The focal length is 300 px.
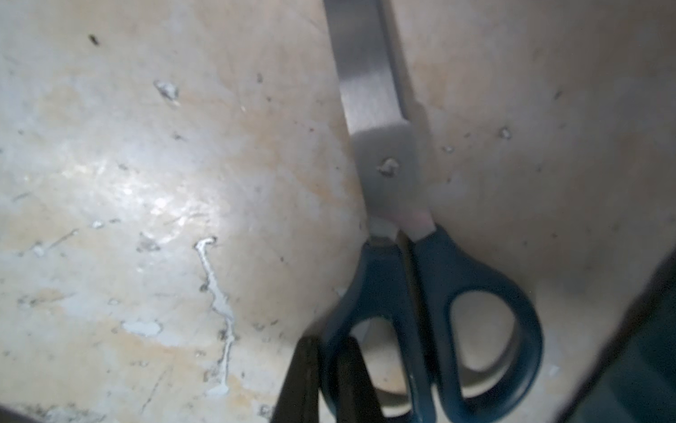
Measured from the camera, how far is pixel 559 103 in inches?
2.89

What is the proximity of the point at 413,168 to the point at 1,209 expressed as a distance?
0.101 m

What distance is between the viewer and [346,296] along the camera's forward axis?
3.47 inches

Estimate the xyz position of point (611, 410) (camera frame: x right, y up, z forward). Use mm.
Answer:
(89, -60, 109)

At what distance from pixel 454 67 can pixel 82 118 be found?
0.276 ft

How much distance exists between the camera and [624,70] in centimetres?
7.2

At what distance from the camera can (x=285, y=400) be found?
0.072 metres

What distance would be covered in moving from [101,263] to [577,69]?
126 millimetres

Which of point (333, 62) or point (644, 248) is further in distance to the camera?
point (644, 248)

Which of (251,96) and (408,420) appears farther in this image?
(408,420)

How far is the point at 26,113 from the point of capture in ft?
0.200

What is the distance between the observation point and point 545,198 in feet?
0.277

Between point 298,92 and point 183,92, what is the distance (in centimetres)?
2.5

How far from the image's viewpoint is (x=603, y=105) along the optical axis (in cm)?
7.5

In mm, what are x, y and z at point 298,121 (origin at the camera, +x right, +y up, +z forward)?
(-9, 20, 68)

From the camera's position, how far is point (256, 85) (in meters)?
0.064

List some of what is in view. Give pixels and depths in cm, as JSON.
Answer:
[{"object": "dark blue scissors", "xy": [435, 292], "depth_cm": 8.7}]

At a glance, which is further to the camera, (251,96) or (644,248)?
(644,248)
